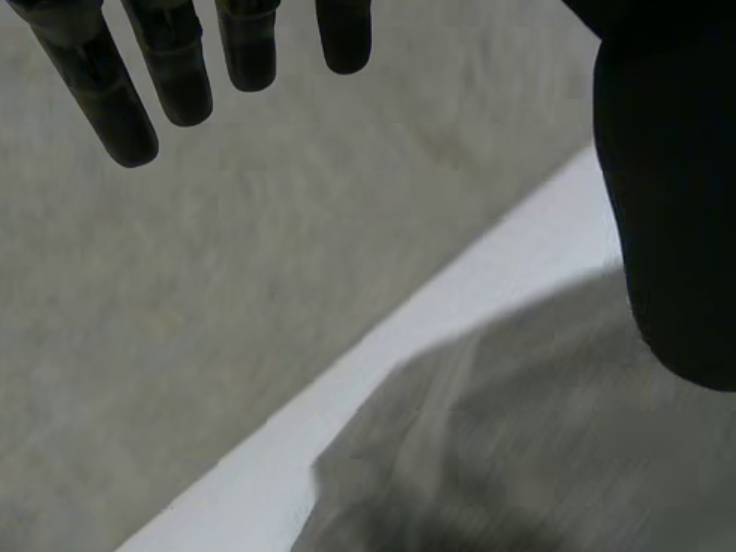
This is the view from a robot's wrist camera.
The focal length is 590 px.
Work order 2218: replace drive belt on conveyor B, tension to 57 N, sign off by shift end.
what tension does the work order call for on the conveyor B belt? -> The work order calls for a belt tension of 57 N.
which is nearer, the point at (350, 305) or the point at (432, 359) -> The point at (432, 359) is closer to the camera.
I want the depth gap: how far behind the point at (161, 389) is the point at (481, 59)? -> About 3 inches.
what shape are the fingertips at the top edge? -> Blunt and rounded
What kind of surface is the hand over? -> It's over a plain, mottled grey surface that looks like a floor.
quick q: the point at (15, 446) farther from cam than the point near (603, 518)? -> Yes.
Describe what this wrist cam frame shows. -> Dark robotic fingers and a large black part hang into view over a grey surface crossed diagonally by a white band, with a shadow at the lower right.
